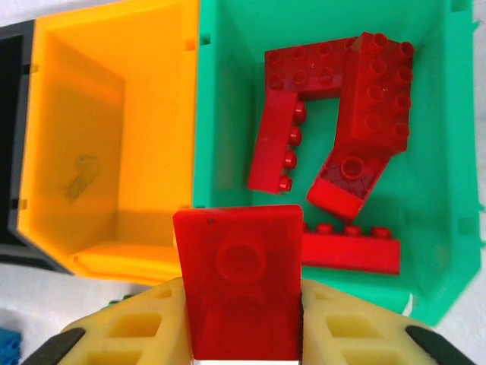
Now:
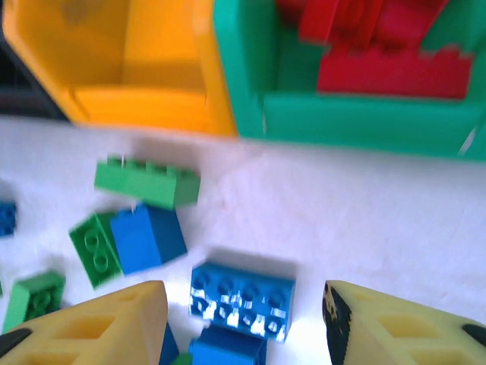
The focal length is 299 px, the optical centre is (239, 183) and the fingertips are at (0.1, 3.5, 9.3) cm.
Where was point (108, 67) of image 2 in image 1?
[104, 220]
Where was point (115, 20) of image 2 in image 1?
[108, 179]
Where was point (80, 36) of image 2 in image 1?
[80, 205]
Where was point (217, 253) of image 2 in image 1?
out of view
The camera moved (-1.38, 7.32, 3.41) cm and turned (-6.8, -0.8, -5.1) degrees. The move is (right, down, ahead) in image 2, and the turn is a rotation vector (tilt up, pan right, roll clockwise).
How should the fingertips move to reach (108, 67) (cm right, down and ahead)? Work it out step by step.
In image 1: (104, 220)
Lens distortion: small
Corrected for the turn = (104, 220) rotated by (6.8, 0.8, 5.1) degrees = (109, 172)
Disparity in y = 172 - 67 = 105 px
Pixels from centre = 172 - 183 = -11 px
Depth = (focal length × move down - pixels from centre × move ahead) / disparity = (299 × 7.32 - (-11) × 3.41) / 105 = (2188.68 - (-37.51)) / 105 = 2226.19 / 105 = 21.2 cm
Right of the camera = (x - centre x) × depth / focal length = (108 - 239) × 21.2 / 299 = -9.3 cm
Down from the camera = (y - centre y) × depth / focal length = (67 - 183) × 21.2 / 299 = -8.2 cm
From the fingertips = (right, down, depth) - fingertips = (-9.3, -8.2, 21.2) - (0.1, 3.5, 9.3) = (-9.4, -11.7, 11.9) cm
Between the fingers? no
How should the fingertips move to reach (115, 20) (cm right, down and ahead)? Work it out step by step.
In image 1: (108, 179)
Lens distortion: small
Corrected for the turn = (108, 179) rotated by (6.8, 0.8, 5.1) degrees = (114, 132)
Disparity in y = 132 - 20 = 112 px
Pixels from centre = 132 - 183 = -51 px
Depth = (focal length × move down - pixels from centre × move ahead) / disparity = (299 × 7.32 - (-51) × 3.41) / 112 = (2188.68 - (-173.91)) / 112 = 2362.59 / 112 = 21.1 cm
Right of the camera ≈ -8.9 cm
Down from the camera ≈ -11.6 cm
From the fingertips = (right, down, depth) - fingertips = (-8.9, -11.6, 21.1) - (0.1, 3.5, 9.3) = (-9.0, -15.1, 11.8) cm
Between the fingers? no
